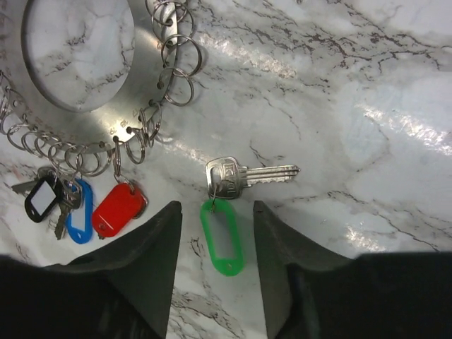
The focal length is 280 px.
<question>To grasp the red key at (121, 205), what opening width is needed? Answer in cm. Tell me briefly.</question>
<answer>2.2 centimetres</answer>
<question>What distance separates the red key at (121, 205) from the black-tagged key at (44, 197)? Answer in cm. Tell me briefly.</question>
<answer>About 6.9 centimetres, straight-line.</answer>
